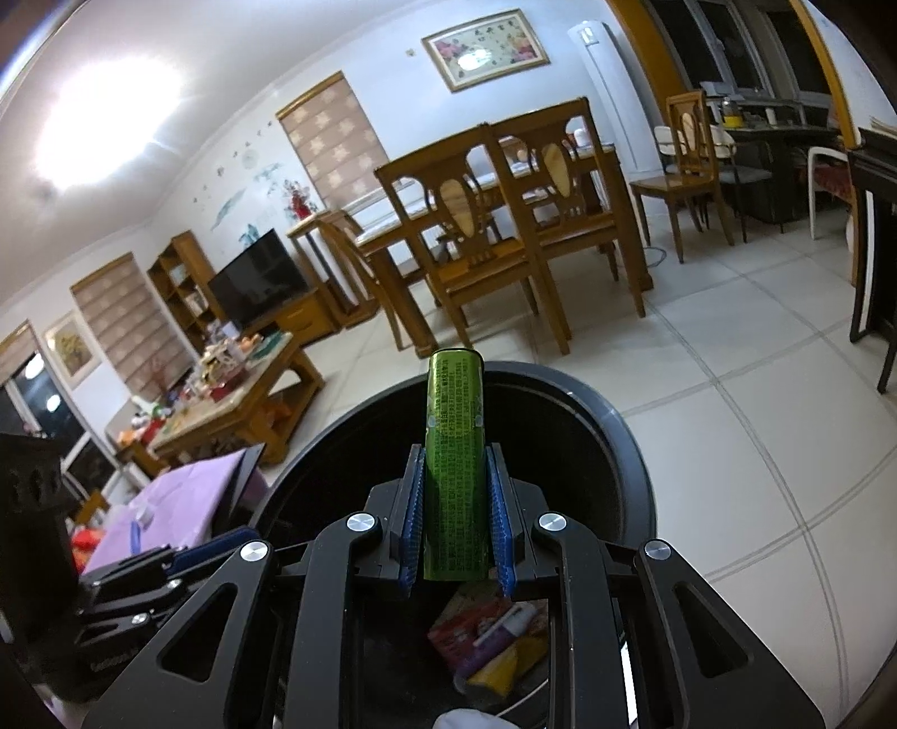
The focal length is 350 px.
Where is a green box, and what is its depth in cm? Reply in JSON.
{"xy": [452, 466], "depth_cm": 11.4}
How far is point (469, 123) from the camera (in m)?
2.587
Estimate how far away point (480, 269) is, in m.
1.309
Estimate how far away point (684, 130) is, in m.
1.479
